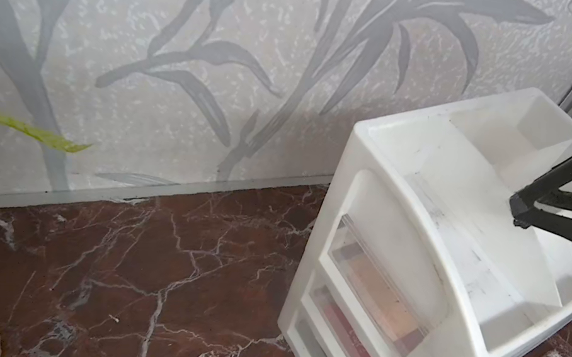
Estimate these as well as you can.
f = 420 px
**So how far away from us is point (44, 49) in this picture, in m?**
0.458

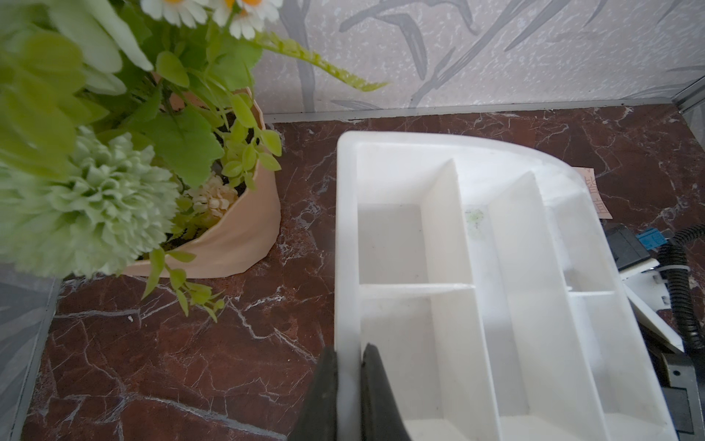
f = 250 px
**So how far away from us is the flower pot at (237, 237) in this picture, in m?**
0.225

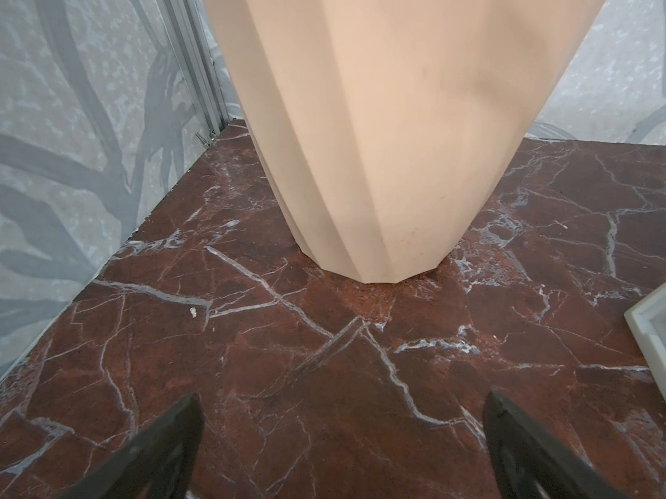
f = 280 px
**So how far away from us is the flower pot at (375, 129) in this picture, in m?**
0.112

